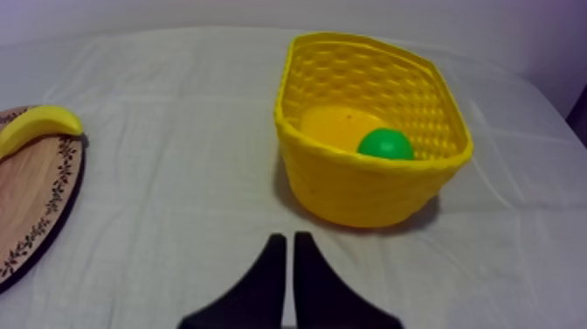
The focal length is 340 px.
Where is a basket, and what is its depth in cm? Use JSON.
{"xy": [367, 188], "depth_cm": 26.4}
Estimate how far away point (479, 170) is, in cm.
41.4
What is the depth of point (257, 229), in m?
0.308
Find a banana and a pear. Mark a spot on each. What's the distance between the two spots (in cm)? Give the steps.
Banana: at (36, 125), depth ≈ 32.2 cm
Pear: at (385, 144), depth ≈ 31.9 cm
Difference in the image plane ≈ 40.9 cm
Depth difference = 32.2 − 31.9 = 0.3 cm
Distance = √(difference in the image plane² + depth difference²) = √(40.9² + 0.3²) = 40.9 cm
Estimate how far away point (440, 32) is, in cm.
62.2
